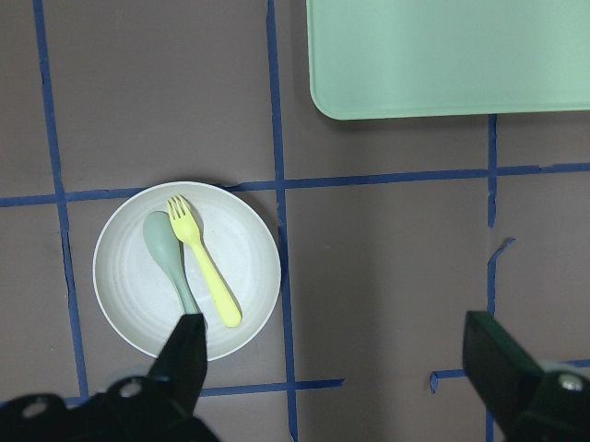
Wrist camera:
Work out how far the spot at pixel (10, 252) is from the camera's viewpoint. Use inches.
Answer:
About 18.7 inches from the camera.
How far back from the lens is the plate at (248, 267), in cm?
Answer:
48.5 centimeters from the camera.
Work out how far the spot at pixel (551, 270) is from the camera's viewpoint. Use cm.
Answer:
Somewhere near 50.3 centimeters.
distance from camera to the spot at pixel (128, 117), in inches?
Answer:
18.1 inches or so.
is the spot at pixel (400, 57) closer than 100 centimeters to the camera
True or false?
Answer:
true
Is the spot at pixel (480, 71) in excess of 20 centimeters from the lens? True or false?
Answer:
true
